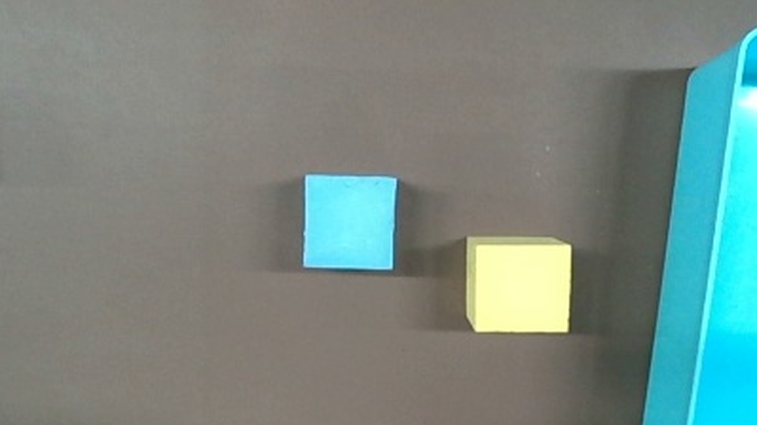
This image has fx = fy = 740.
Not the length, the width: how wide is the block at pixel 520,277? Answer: 2.7 inches.
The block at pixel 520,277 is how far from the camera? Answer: 19.4 inches.
